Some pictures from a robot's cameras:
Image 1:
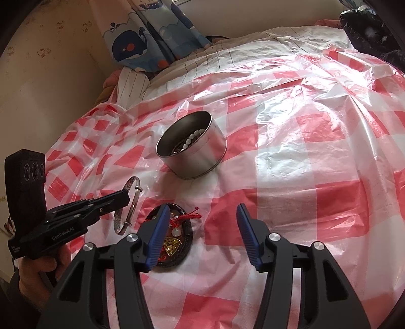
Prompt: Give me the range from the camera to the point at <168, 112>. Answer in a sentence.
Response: The point at <168, 112> sits about 0.387 m away.

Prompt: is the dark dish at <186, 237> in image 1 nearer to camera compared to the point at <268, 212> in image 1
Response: No.

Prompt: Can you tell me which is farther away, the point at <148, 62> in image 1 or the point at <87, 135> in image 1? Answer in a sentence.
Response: The point at <148, 62> in image 1 sits farther back.

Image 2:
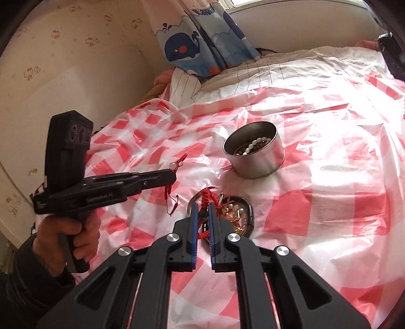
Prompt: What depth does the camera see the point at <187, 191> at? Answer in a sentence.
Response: I'd say 0.267 m.

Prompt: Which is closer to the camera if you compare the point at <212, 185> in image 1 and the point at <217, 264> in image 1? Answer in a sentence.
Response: The point at <217, 264> in image 1 is in front.

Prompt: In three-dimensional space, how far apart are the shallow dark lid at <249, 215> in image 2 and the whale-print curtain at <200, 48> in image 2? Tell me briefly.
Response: Somewhere around 0.955 m.

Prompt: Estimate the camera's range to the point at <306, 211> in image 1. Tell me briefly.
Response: Roughly 0.112 m from the viewpoint.

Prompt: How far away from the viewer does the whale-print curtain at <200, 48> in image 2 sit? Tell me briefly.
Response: Roughly 0.723 m.

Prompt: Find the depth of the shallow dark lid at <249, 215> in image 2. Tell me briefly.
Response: Approximately 0.188 m.

